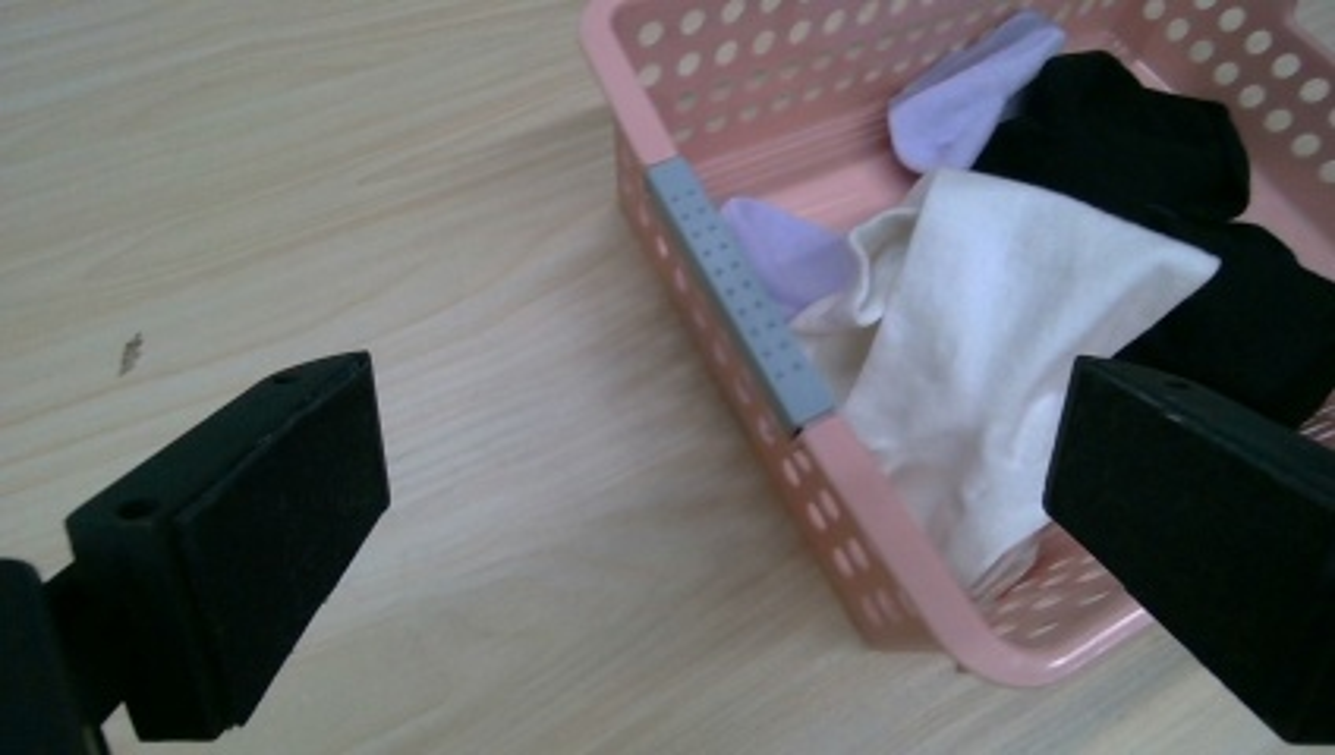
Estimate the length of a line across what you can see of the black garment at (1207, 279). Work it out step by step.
Physical size ≈ 16.3 cm
Endpoints: (1046, 64), (1308, 413)
Apparent size = √((1308 − 1046)² + (413 − 64)²) = 436 px
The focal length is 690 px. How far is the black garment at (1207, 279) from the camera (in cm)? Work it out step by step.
Depth = focal length × physical size / apparent size = 690 × 16.3 / 436 = 25.8 cm
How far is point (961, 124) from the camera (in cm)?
27.7
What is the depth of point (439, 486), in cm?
22.4
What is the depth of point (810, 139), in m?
0.291
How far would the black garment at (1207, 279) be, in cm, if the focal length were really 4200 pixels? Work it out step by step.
Depth = focal length × physical size / apparent size = 4200 × 16.3 / 436 = 157.0 cm
